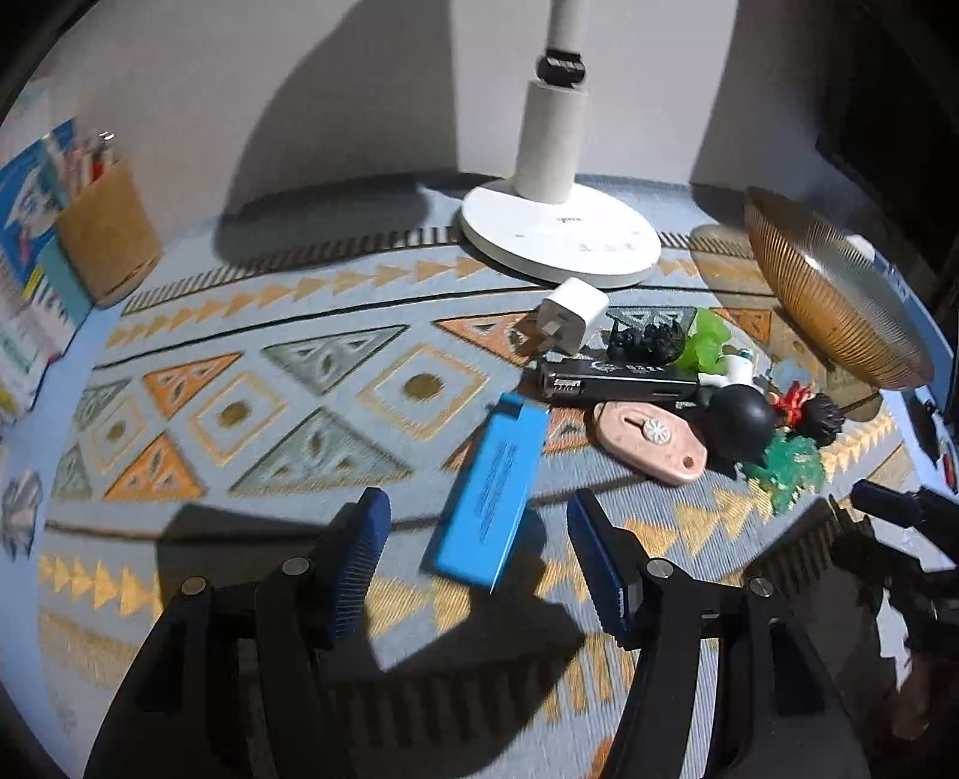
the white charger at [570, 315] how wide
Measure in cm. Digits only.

2.9

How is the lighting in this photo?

Uneven, with strong dark shadows

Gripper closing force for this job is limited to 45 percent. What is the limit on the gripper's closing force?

The closing force is limited to 45 percent.

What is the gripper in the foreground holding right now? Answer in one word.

Nothing

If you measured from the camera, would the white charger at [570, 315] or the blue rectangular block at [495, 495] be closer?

blue rectangular block

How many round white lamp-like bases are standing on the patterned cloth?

There is one round white base on the cloth.

